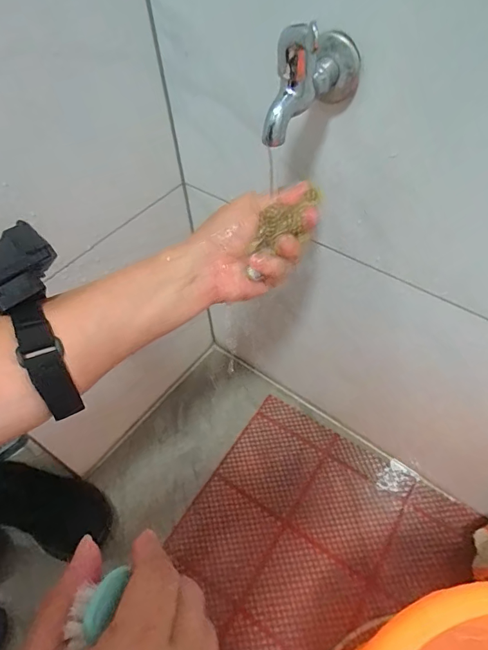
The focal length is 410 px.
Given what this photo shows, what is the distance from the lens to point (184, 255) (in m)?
0.34

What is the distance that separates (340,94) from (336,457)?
0.57 metres

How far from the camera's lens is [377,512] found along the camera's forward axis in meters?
0.66

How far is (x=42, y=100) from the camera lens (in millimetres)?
358

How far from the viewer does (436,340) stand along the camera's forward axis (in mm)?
501

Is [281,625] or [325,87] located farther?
[281,625]

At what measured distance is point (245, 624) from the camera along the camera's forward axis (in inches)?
22.88

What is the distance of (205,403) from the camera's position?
2.533 feet

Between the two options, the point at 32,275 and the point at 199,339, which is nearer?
the point at 32,275

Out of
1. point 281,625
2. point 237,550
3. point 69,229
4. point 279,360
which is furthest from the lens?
point 279,360

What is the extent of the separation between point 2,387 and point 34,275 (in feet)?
0.26

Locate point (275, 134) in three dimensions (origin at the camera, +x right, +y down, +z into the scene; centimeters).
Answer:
(2.3, -13.9, 29.7)

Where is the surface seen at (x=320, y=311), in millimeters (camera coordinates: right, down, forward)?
(108, -19, 575)

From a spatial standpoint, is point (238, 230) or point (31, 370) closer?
point (31, 370)

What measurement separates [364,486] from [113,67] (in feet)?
2.25

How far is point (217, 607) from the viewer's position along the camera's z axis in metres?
0.59

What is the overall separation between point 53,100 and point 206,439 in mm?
563

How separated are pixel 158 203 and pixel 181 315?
0.844 feet

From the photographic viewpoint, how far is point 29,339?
0.28m

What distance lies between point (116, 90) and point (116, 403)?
17.82 inches

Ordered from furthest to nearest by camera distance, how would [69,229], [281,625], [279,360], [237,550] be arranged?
1. [279,360]
2. [237,550]
3. [281,625]
4. [69,229]

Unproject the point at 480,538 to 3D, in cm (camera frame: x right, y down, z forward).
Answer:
(33.2, 30.1, 57.0)

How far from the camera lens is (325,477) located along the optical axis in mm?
689
